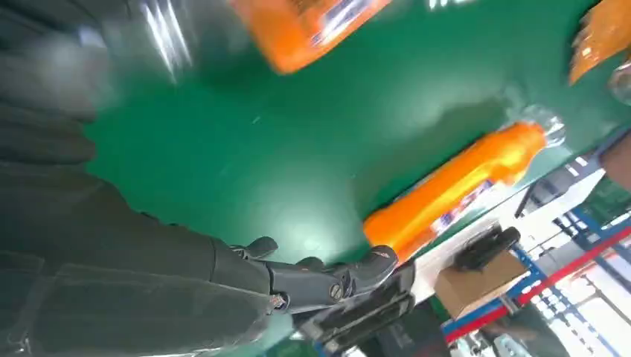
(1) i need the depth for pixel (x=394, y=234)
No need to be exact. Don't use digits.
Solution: Four hundred twenty-nine millimetres.
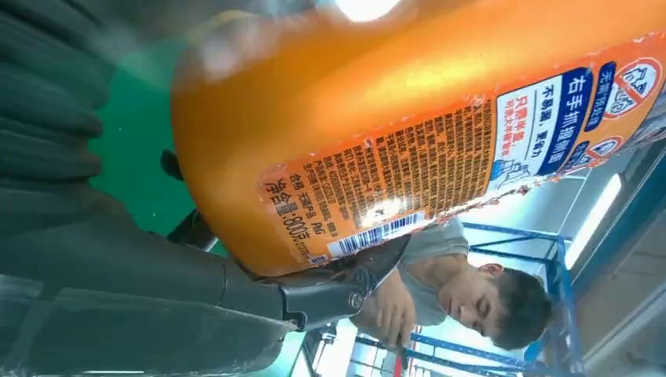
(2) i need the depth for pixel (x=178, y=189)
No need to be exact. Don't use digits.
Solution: Three hundred sixty-eight millimetres.
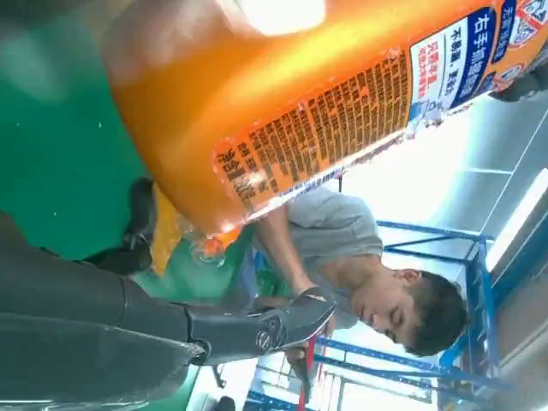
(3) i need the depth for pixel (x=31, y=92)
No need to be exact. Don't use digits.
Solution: Two hundred ninety-two millimetres.
